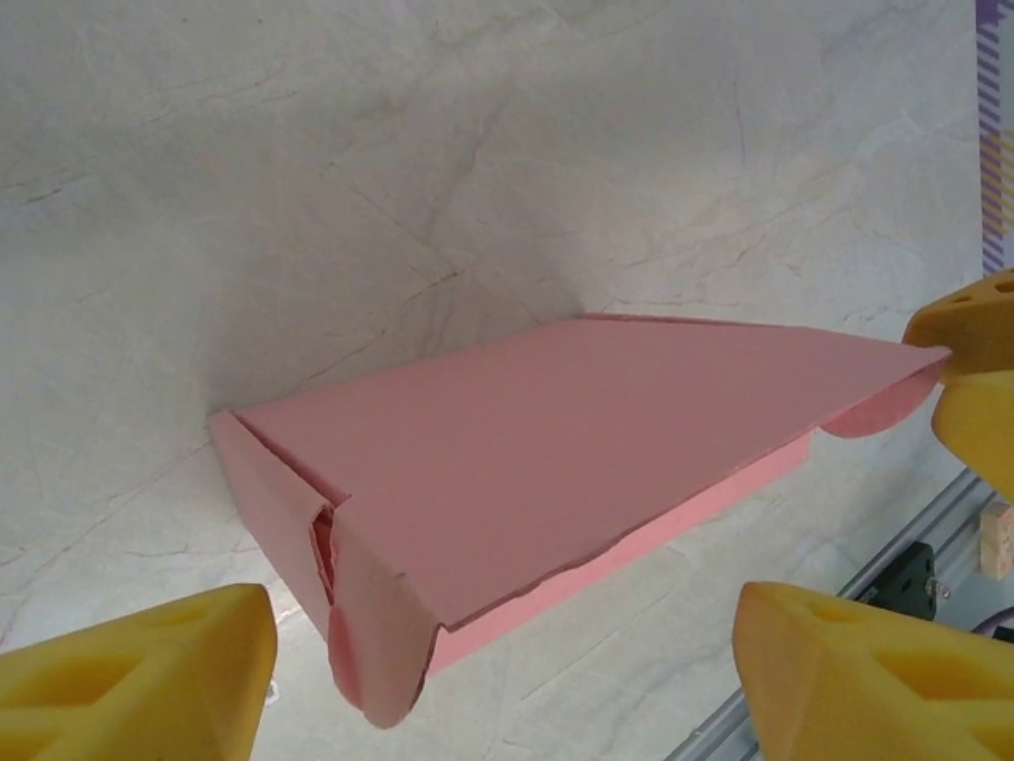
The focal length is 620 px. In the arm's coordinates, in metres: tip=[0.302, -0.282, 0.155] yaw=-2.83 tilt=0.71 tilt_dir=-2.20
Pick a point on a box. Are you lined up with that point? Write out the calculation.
Box: at (539, 460)
Going straight down, the gripper lands at: (265, 472)
Offset right in the image: about 0.022 m
Offset up in the image: about 0.018 m
Image right, in the arm's axes = (cos(yaw), sin(yaw)) = (cos(-2.83), sin(-2.83)) = (-0.952, -0.307)
Image up, in the arm's axes = (-sin(yaw), cos(yaw)) = (0.307, -0.952)
Move = offset right * image right + offset up * image up = 0.022 * (-0.952, -0.307) + 0.018 * (0.307, -0.952) = (-0.015, -0.024) m
Goal = tip + move = (0.302, -0.282) + (-0.015, -0.024) = (0.287, -0.306) m
Distance to move = sqrt((-0.015)^2 + (-0.024)^2) = 0.028 m
Lined up (within 0.02 m)? 0.028 >= 0.02, so no
